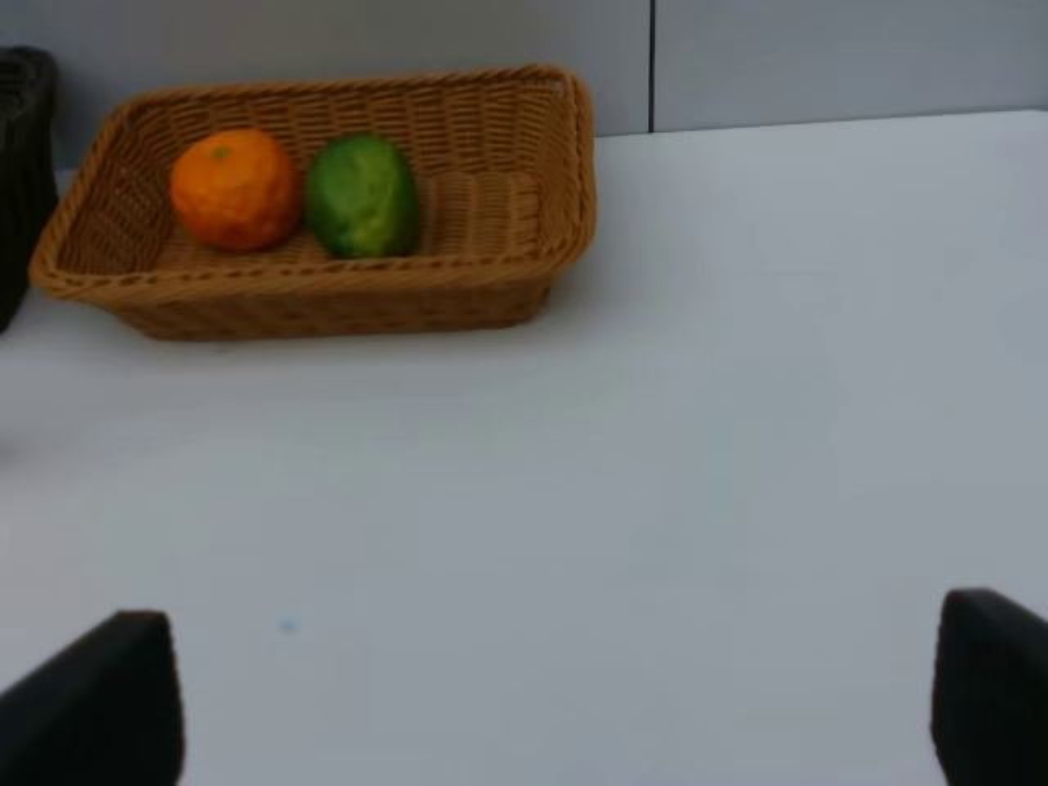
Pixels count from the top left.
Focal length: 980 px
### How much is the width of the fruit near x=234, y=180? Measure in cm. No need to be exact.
Something like 7 centimeters.

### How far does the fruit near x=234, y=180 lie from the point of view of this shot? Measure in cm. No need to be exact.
The camera is 54 centimeters from the fruit near x=234, y=180.

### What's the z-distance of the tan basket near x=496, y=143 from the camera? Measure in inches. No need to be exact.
I'd say 24 inches.

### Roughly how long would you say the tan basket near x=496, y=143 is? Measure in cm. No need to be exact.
Estimated 28 centimeters.

